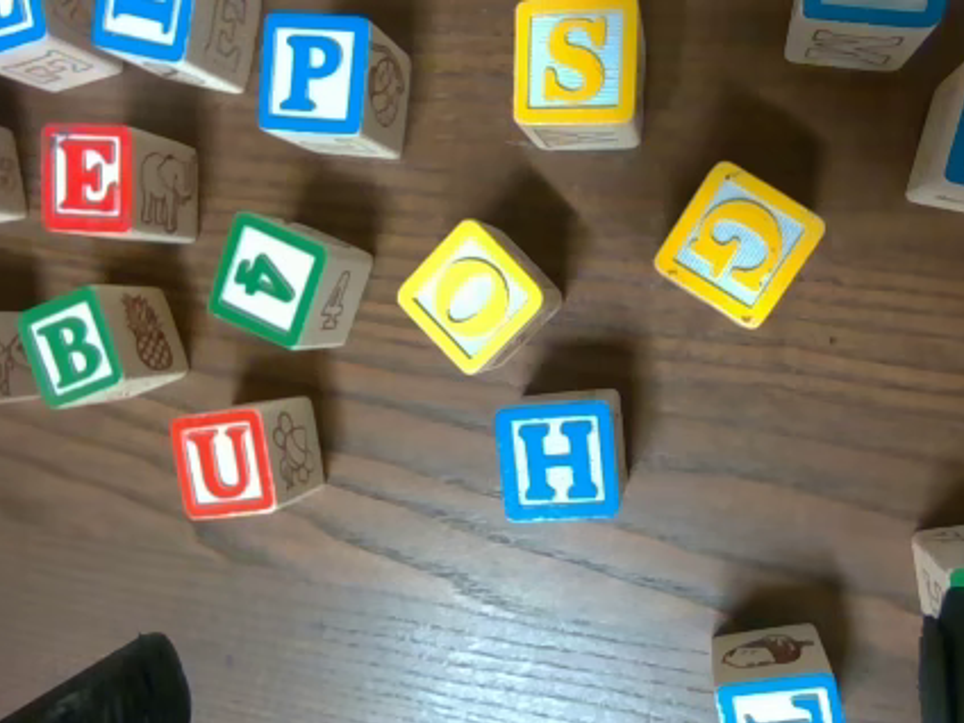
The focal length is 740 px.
Is the width of the yellow cube at x=746, y=235 smaller than 1.6 cm?
Answer:
no
Keeping the camera still, which direction would the yellow cube at x=746, y=235 have to move to be centred left-to-right in the image? Answer left or right.
Answer:
left
